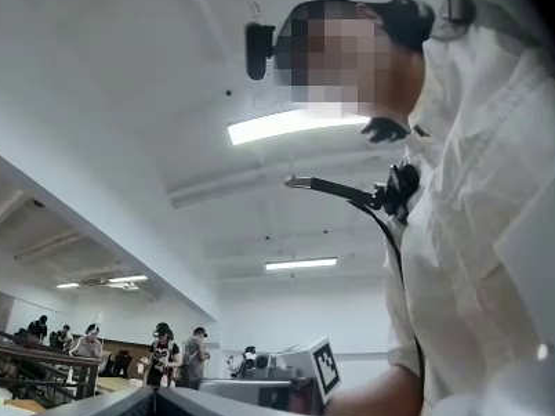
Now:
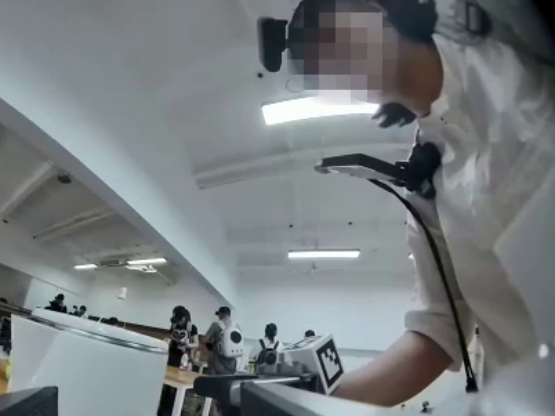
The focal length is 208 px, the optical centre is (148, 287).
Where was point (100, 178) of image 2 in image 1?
[69, 207]
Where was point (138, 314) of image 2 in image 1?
[123, 330]
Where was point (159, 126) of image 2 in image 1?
[131, 148]
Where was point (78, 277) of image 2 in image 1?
[61, 296]
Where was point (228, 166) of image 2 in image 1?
[201, 184]
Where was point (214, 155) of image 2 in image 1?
[187, 174]
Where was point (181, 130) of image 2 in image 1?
[153, 151]
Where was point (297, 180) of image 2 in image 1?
[270, 194]
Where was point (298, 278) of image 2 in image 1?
[278, 288]
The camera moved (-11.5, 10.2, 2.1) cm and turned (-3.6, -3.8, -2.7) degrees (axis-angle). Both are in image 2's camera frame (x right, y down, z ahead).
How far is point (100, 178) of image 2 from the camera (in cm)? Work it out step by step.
Same point in image 1: (69, 207)
Lens distortion: too large to triangulate
Estimated depth ≈ 161.4 cm
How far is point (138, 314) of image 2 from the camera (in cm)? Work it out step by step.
Same point in image 1: (123, 330)
Lens distortion: small
Corrected for the turn = (123, 330) rotated by (3.6, 3.8, 2.7) degrees = (135, 315)
Shift in x = 135 − 138 = -3 px, too small to triangulate
Estimated depth ≈ 592.7 cm
